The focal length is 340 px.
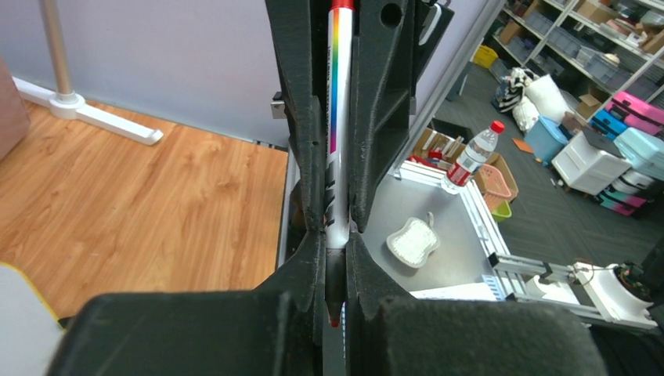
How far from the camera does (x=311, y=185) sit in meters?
0.121

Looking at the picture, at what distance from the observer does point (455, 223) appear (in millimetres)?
873

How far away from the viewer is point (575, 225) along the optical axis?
9.416 ft

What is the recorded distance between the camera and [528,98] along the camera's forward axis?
402.0 centimetres

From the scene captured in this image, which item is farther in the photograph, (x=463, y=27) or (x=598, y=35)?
(x=598, y=35)

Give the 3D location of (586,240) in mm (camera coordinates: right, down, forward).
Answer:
(2039, 406, 2746)

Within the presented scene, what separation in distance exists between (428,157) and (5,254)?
190.0 cm

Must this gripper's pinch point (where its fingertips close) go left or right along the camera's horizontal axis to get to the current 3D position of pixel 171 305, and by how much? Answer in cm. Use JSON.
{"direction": "left", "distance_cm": 1.6}

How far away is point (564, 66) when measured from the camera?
416.1cm

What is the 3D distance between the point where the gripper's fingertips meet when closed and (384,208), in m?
0.670

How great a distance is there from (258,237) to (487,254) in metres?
0.559

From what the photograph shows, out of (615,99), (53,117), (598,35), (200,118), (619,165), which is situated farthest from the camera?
(598,35)

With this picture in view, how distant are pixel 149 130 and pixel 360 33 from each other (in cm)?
68.6

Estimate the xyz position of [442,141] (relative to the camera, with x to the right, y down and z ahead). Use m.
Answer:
(0.626, -0.302, 2.034)

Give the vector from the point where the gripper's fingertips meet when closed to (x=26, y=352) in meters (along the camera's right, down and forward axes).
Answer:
(-0.340, 0.157, 0.217)

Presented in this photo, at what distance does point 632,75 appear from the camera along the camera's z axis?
3.449 meters

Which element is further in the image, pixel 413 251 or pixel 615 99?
pixel 615 99

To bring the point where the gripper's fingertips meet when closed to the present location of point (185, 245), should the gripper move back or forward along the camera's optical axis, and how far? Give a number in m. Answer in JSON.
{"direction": "forward", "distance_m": 0.411}

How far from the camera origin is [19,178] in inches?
21.11

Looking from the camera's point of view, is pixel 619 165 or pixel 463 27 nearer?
pixel 463 27

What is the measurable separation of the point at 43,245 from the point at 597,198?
4.168 meters

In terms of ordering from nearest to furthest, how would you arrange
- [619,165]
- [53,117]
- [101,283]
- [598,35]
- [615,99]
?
[101,283], [53,117], [619,165], [615,99], [598,35]

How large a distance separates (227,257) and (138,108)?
0.492 metres

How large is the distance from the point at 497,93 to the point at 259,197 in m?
4.343

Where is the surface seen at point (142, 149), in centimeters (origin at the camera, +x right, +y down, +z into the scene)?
(-39.0, -8.4, 67.1)

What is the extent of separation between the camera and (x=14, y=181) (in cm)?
53.0

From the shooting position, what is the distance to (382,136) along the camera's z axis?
16.4 cm
